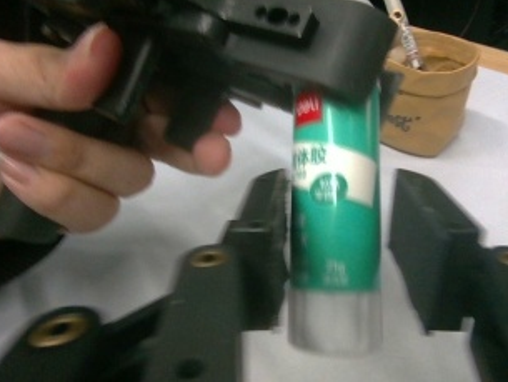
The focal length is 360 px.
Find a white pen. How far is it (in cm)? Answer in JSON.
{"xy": [413, 54], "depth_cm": 27.7}
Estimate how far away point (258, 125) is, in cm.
35.2
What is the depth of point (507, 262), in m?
0.066
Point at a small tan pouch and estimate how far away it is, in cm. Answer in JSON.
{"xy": [423, 122], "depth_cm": 27.4}
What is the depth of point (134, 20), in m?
0.119
